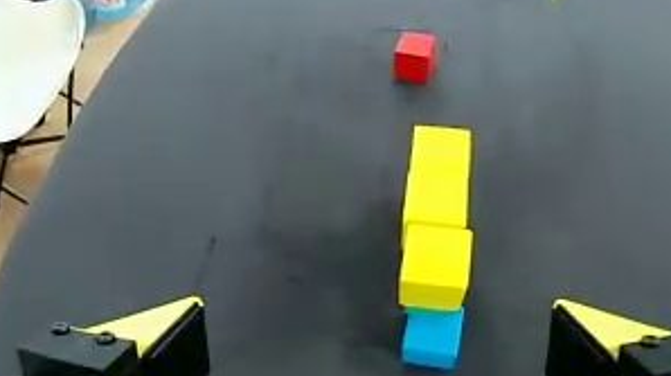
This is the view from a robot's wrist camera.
Of the yellow cube near (435,269) and the blue cube near (431,336), the one farther from the camera is the blue cube.
The real width of the yellow cube near (435,269) is roughly 0.031 m.
Along the camera's viewing axis, the red cube near (415,55) is 0.395 m out.
